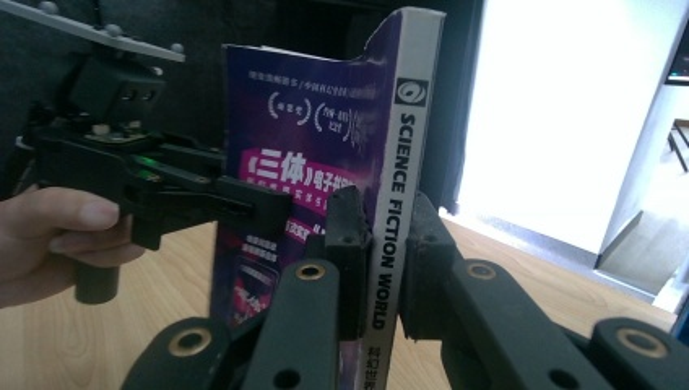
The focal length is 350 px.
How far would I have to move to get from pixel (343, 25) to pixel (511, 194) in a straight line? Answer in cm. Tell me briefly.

~115.3 centimetres

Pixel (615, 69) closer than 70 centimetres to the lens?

nope

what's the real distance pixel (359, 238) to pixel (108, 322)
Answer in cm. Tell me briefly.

Looks like 37.3 centimetres.

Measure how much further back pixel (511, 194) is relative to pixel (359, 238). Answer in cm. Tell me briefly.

That's about 171.6 centimetres.

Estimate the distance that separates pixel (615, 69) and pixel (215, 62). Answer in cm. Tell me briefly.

Close to 152.1 centimetres.

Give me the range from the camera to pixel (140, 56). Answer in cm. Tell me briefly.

I'd say 20.2 centimetres.

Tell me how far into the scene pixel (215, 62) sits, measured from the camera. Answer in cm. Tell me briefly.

Around 117.1 centimetres.

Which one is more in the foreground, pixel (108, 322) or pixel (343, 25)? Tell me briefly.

The closer one is pixel (108, 322).

